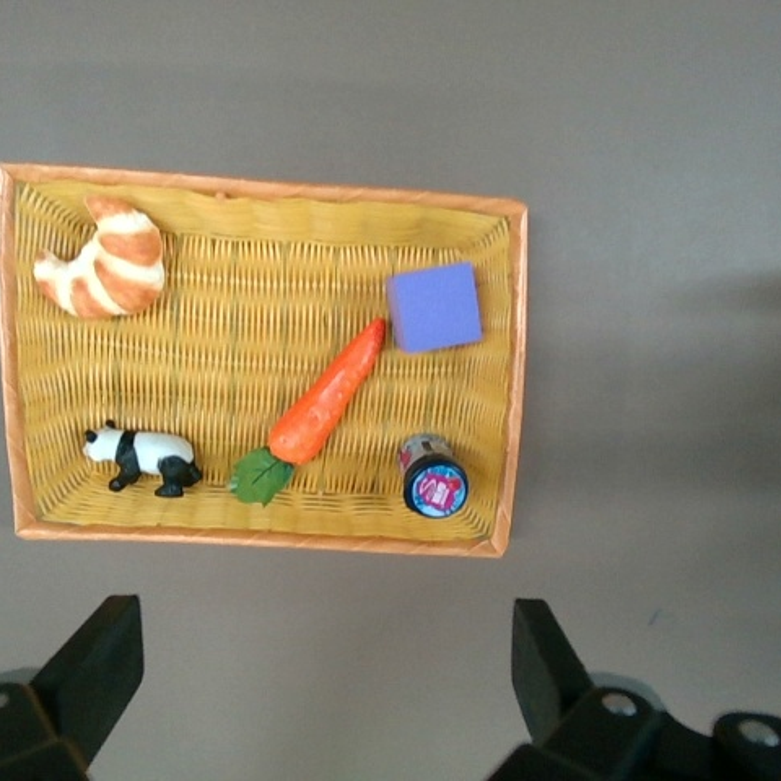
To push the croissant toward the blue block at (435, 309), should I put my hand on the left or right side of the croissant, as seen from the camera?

Left

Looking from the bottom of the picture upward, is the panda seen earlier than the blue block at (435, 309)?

Yes

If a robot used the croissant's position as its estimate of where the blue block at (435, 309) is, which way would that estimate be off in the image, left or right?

Left

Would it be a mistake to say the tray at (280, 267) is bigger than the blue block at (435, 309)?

No

